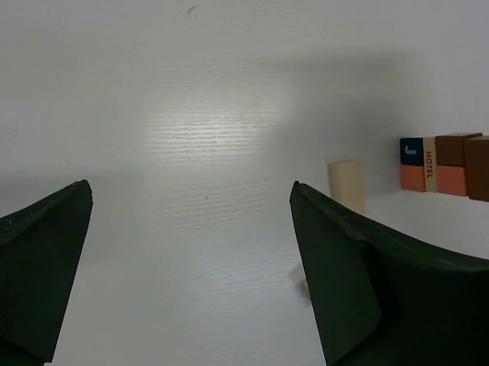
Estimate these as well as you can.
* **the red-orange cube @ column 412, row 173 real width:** 2.6 centimeters
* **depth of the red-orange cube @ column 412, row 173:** 40.7 centimeters
